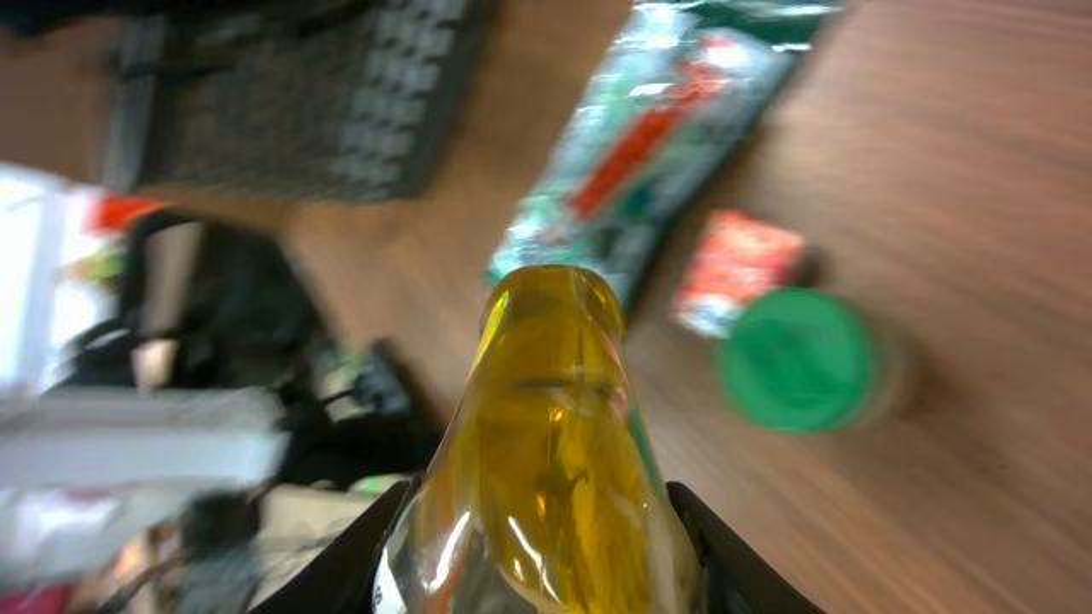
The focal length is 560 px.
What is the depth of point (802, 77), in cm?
33.7
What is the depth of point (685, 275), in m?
0.38
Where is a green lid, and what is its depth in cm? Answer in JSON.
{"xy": [797, 359], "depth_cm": 24.2}
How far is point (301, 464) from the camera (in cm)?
43.8
